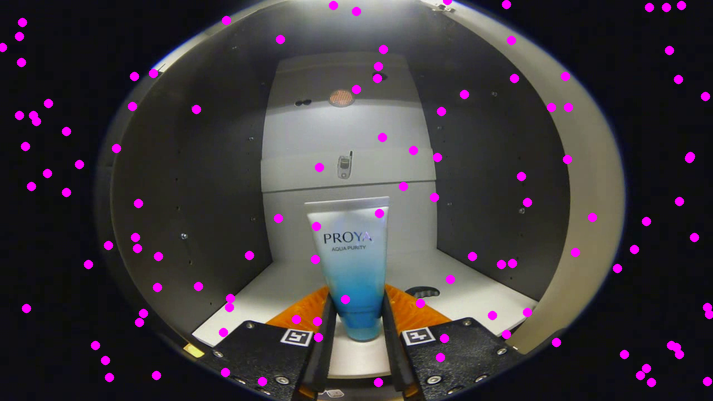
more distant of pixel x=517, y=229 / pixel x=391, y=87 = pixel x=391, y=87
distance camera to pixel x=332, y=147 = 312 mm
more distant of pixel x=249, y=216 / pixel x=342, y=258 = pixel x=249, y=216
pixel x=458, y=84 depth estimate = 181 mm
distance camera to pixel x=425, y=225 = 335 mm
